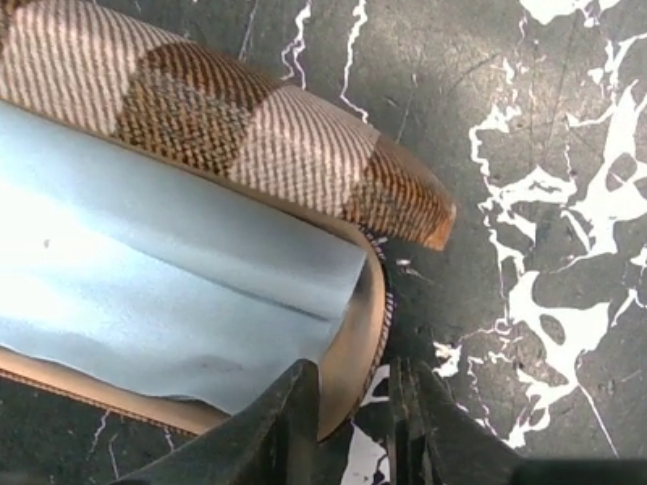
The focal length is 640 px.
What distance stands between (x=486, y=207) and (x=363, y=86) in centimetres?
4.2

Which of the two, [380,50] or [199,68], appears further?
[380,50]

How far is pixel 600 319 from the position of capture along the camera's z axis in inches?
6.25

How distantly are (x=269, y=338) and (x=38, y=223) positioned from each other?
0.055 m

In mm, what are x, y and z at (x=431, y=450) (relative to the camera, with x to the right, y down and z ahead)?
(15, 29, 86)

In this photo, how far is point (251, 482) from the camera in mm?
76

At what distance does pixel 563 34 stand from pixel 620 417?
0.100 meters

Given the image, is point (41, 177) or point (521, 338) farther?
point (521, 338)

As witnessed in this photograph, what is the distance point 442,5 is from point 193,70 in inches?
3.18

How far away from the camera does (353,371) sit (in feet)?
0.500

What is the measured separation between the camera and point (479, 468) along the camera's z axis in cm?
7.7

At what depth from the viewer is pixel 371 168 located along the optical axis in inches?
3.59

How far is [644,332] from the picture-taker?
15.8cm

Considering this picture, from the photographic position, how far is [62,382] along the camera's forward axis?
157mm

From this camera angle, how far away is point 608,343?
160 millimetres

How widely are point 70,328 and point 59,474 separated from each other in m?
0.061

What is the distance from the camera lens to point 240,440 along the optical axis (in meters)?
0.092

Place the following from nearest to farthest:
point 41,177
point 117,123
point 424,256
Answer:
point 117,123
point 41,177
point 424,256

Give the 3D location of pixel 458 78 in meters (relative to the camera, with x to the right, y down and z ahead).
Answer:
(0.032, -0.039, 0.152)

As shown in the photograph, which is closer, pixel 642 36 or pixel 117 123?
pixel 117 123

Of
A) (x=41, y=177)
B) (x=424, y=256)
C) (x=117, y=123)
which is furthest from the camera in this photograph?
(x=424, y=256)

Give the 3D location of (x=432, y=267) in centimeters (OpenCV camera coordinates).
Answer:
(2.8, 0.6, 16.2)

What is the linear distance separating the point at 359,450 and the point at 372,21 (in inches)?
4.38
